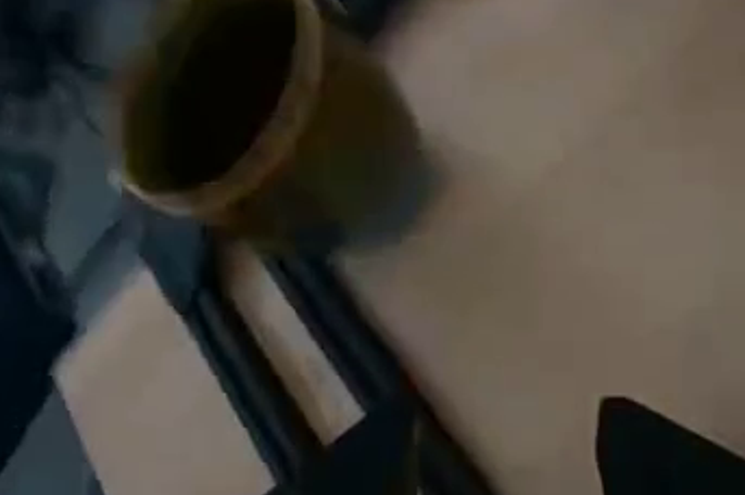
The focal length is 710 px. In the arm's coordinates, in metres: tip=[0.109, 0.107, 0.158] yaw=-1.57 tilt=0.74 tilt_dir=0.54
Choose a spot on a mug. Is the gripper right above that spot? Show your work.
Mug: pixel (244, 98)
Spot straight below the gripper: (662, 467)
Gap right in the image ≈ -0.154 m
Gap up in the image ≈ 0.155 m
Image right, in the arm's axes = (cos(yaw), sin(yaw)) = (cos(-1.57), sin(-1.57)) = (0.001, -1.000)
Image up, in the arm's axes = (-sin(yaw), cos(yaw)) = (1.000, 0.001)
Move = gap right × image right + gap up × image up = -0.154 × (0.001, -1.000) + 0.155 × (1.000, 0.001) = (0.155, 0.154) m
New position = tip + move = (0.109, 0.107) + (0.155, 0.154) = (0.264, 0.261) m
Distance to move = √(0.155² + 0.154²) = 0.218 m
Lined up (within 0.02 m)? 0.218 ≥ 0.02, so no
